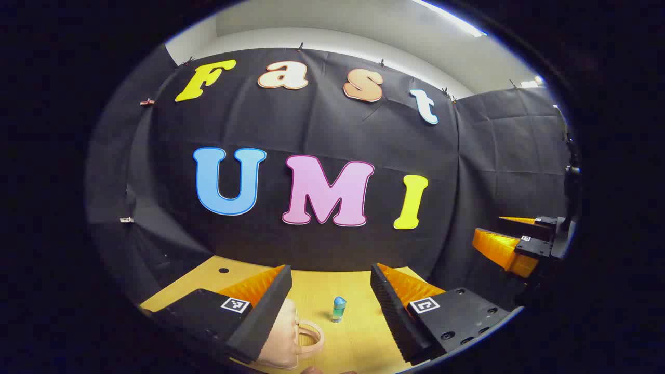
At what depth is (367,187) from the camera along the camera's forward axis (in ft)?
2.308

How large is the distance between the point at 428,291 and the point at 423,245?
0.851 m

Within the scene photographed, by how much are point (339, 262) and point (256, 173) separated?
580 millimetres

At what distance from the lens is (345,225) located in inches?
27.08

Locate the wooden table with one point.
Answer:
(358, 337)

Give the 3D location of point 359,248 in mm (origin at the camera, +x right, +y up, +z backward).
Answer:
(126, -306, -717)

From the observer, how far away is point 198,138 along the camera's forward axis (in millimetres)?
550

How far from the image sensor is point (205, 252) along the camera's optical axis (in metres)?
0.642

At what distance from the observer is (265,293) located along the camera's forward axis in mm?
84

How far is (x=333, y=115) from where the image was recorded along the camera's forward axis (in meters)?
0.655

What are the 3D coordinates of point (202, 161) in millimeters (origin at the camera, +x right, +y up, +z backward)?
(-573, 143, -563)

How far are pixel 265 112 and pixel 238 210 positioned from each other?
19.22 inches

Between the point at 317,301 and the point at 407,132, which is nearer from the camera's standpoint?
the point at 317,301

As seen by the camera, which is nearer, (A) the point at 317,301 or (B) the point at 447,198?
(A) the point at 317,301

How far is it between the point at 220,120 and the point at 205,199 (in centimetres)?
40.9

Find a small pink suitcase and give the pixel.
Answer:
(284,340)

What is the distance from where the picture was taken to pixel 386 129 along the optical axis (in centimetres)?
71.0

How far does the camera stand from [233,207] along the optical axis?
0.610 meters

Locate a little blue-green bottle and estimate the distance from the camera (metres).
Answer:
(338,309), 0.358 metres

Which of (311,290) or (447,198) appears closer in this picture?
(311,290)
